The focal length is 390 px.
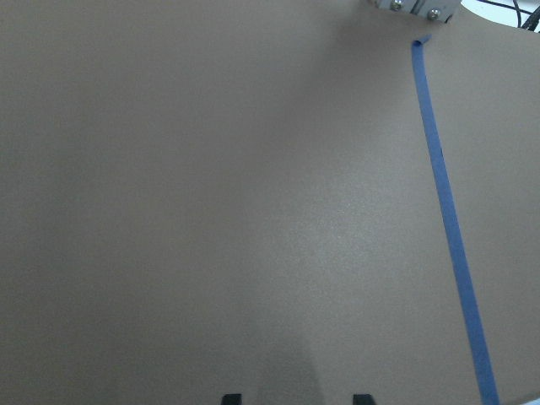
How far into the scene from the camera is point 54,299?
0.170 metres

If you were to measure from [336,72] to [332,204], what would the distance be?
10.8cm

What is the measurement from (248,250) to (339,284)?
0.050 m

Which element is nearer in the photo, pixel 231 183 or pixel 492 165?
pixel 231 183

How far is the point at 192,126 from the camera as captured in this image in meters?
0.229

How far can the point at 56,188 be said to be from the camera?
193 millimetres

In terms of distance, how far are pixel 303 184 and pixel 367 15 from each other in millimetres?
178

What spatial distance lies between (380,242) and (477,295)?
6.1 cm

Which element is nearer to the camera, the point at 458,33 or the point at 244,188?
the point at 244,188

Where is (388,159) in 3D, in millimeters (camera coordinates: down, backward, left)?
(-29, -250, -75)

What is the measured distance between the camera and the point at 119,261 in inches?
7.22

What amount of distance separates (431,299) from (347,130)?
0.376ft

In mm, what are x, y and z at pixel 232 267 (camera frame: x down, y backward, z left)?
(31, -194, 19)

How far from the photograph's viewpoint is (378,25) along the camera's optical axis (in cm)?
31.5

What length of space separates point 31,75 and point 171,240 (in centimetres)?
12.8

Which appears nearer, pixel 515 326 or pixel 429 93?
pixel 515 326

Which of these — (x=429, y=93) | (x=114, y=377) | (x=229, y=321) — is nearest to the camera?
(x=114, y=377)

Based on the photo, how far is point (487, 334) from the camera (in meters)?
0.208

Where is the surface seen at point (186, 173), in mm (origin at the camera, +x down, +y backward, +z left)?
(-17, -213, 46)

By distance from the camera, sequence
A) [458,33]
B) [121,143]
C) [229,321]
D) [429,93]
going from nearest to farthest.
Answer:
[229,321] → [121,143] → [429,93] → [458,33]

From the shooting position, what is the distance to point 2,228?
0.179 meters

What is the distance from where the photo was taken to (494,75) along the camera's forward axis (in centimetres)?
31.9

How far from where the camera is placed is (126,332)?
0.558 ft
